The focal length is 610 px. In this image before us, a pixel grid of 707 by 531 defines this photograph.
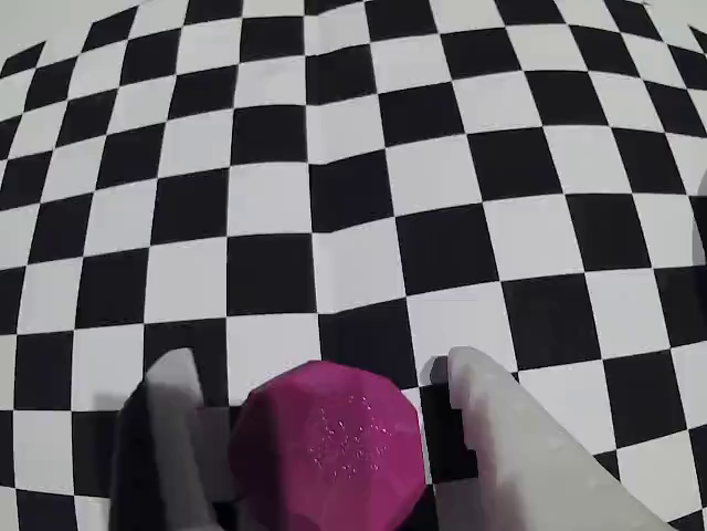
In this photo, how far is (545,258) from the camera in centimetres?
13.2

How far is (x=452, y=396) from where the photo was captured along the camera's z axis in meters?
0.11

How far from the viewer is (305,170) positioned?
0.15 meters

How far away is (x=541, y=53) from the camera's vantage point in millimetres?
161

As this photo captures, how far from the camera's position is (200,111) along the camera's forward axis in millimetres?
157

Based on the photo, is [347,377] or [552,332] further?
[552,332]

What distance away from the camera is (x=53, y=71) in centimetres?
16.9

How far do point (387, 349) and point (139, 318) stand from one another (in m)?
0.06

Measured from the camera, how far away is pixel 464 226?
136 millimetres

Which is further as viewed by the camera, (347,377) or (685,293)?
(685,293)

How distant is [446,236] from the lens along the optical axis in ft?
0.44

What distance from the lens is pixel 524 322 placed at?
12.5 cm

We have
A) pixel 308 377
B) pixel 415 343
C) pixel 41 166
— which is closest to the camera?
pixel 308 377

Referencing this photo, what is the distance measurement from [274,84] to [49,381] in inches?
4.00

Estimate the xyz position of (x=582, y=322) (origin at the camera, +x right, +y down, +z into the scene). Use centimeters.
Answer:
(4.0, 1.3, 12.6)

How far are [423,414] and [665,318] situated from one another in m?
0.06

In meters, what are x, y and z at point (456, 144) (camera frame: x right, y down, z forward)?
(0.015, -0.029, 0.147)

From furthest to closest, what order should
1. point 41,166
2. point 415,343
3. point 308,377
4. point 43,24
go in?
point 43,24
point 41,166
point 415,343
point 308,377

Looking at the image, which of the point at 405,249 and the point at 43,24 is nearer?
the point at 405,249

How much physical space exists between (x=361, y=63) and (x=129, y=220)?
0.08 metres

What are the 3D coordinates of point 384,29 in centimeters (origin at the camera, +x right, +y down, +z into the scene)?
(-0.4, -6.9, 16.9)

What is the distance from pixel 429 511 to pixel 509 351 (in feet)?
0.12

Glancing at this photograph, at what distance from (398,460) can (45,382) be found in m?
0.09
